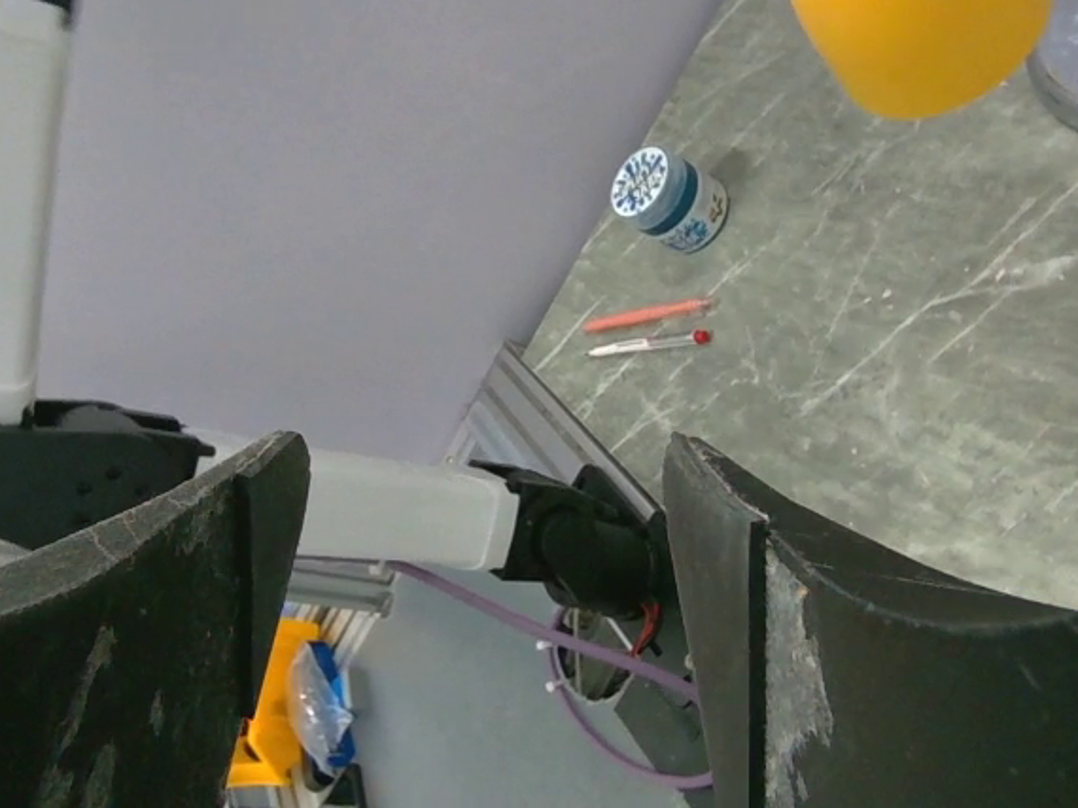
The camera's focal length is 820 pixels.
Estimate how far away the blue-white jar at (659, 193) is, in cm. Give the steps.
Actual size: about 9.2 cm
Edge pixels: (618, 170), (720, 228)
Size in the image = sqrt((720 - 618)^2 + (228 - 170)^2) = 117 px
Depth = focal length * actual size / size in the image = 820 * 9.2 / 117 = 64.5 cm
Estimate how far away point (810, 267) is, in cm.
56.9
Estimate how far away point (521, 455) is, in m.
0.757
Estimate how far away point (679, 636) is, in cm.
55.3
